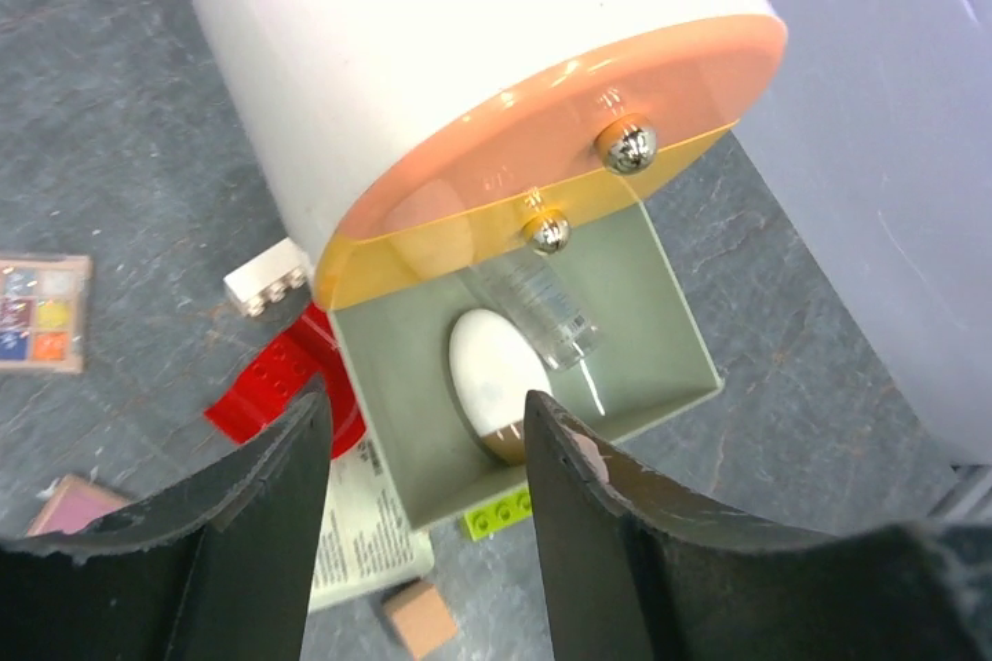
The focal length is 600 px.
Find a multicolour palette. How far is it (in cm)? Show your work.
Pixel: (11, 311)
Edges: (9, 369), (13, 256)
Apparent size = sqrt((13 - 9)^2 + (369 - 256)^2) = 113 px
True size ≈ 6.7 cm
Distance from the camera = focal length * true size / apparent size = 600 * 6.7 / 113 = 35.6 cm
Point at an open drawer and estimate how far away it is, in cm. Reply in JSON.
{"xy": [667, 344], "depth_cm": 37.7}
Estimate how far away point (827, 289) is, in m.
0.53
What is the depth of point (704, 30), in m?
0.18
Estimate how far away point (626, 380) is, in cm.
39.8
